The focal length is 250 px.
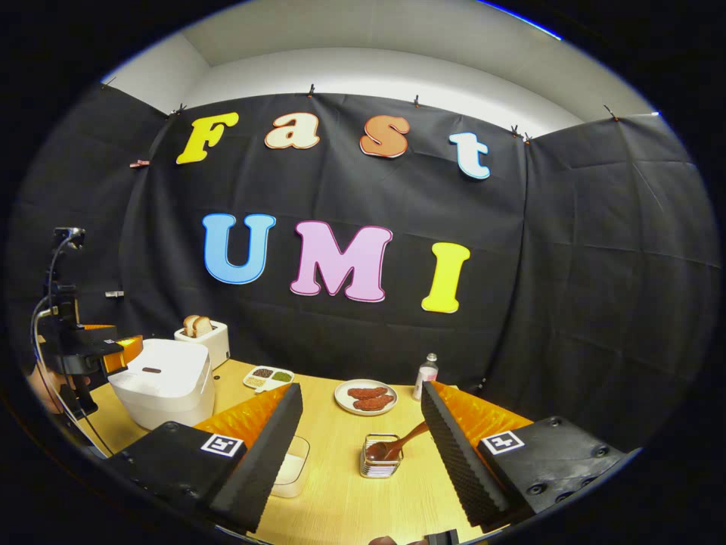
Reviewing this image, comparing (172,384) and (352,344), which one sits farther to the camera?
(352,344)

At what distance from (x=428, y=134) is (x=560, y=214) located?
679mm

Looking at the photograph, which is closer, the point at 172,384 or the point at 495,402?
the point at 172,384

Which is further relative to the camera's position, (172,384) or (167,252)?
(167,252)

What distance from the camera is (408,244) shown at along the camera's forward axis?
889 millimetres

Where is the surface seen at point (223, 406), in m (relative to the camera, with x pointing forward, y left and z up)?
(0.509, 0.402, -0.437)

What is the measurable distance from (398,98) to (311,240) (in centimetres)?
93.7

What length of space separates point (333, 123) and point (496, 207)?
2.663ft

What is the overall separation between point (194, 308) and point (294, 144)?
919 mm

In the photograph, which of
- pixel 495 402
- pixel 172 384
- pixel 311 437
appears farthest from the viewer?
pixel 495 402

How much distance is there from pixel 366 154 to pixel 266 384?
40.59 inches

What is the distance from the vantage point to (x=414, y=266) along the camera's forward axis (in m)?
0.894

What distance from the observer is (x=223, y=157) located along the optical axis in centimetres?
85.6

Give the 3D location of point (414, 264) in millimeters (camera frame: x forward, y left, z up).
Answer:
(893, -190, 34)

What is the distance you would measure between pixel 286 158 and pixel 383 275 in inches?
26.51

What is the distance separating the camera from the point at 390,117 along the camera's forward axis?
867mm

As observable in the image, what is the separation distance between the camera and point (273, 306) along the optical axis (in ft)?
2.951

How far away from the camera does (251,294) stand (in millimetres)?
896

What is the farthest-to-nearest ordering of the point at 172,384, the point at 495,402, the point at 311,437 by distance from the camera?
the point at 495,402
the point at 311,437
the point at 172,384

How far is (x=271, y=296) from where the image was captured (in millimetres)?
898

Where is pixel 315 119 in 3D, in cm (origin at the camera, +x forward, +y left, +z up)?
(86.6, 20.9, 77.8)

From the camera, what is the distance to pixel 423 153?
87.8 cm

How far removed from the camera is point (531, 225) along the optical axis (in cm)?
87.0
